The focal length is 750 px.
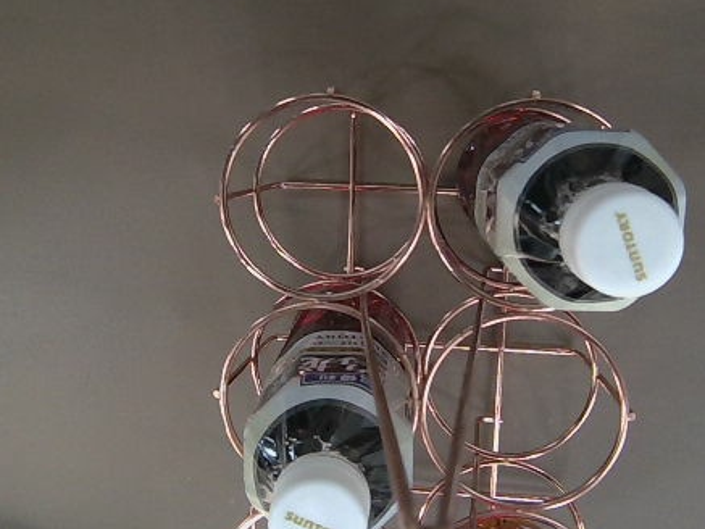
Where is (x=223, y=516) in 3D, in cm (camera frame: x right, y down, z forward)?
(-8.0, 15.7, 47.1)

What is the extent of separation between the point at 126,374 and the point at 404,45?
257mm

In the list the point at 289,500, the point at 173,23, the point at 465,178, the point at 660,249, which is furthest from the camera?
the point at 173,23

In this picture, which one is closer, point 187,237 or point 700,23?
point 700,23

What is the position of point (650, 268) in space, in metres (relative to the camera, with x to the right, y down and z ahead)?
(0.081, 0.001, 0.201)

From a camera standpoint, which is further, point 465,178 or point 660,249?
point 465,178

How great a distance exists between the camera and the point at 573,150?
235mm

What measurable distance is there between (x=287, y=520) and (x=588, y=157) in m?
0.143

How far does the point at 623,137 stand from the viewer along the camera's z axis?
0.768 feet

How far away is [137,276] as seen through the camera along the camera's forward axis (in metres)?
0.454

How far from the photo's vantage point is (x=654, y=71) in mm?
391

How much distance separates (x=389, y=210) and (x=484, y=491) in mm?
175

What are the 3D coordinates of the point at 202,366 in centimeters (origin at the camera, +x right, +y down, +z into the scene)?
(-9.1, 6.2, 45.7)

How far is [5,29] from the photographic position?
17.39 inches

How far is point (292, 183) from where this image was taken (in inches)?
16.83

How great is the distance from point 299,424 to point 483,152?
0.525 ft

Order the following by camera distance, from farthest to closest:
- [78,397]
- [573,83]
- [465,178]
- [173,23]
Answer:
1. [78,397]
2. [173,23]
3. [573,83]
4. [465,178]

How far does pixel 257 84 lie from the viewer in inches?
16.71

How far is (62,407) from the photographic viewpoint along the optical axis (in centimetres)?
47.6

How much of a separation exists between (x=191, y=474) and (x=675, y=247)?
355 millimetres

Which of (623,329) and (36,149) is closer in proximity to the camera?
(623,329)

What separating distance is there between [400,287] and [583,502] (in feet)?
0.540

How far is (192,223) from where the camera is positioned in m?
0.443
